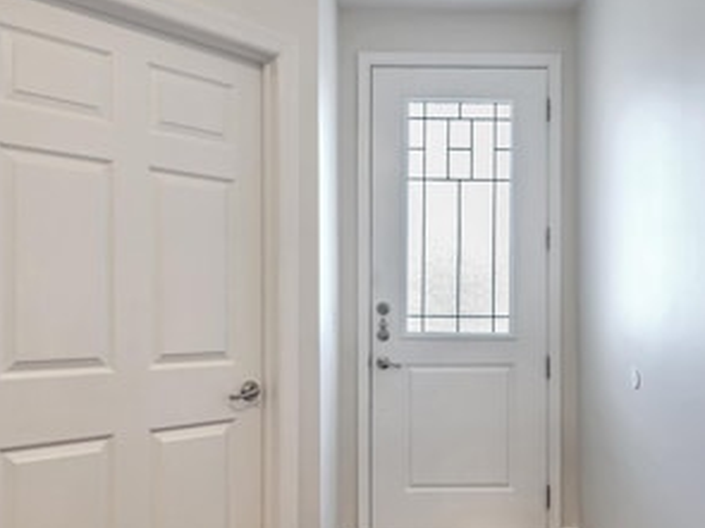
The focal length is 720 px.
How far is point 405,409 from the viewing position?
3576mm

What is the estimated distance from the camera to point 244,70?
241 cm

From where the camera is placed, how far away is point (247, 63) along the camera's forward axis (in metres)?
2.42

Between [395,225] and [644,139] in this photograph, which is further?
[395,225]

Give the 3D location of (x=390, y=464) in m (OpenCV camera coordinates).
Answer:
(0.20, 1.01, 3.56)

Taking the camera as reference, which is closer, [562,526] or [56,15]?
[56,15]

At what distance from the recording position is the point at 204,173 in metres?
2.27

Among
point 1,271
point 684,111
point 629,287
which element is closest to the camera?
point 1,271

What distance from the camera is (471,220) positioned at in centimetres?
362

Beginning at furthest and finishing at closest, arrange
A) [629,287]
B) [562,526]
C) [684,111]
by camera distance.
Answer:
[562,526]
[629,287]
[684,111]

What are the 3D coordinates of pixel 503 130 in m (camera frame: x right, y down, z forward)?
(0.77, -0.67, 3.66)

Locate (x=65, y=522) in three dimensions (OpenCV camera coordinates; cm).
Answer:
(-74, 68, 194)

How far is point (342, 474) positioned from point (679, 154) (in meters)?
2.19

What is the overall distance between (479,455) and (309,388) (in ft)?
4.78

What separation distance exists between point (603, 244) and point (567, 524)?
56.9 inches

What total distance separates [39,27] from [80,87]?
0.16m

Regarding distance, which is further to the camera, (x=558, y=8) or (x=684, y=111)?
(x=558, y=8)

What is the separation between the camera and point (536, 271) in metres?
3.58

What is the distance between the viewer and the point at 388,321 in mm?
3613

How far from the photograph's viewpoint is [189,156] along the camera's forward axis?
2.24m

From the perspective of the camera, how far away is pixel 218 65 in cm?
234

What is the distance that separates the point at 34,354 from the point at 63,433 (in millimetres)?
218

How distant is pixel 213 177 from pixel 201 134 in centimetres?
13
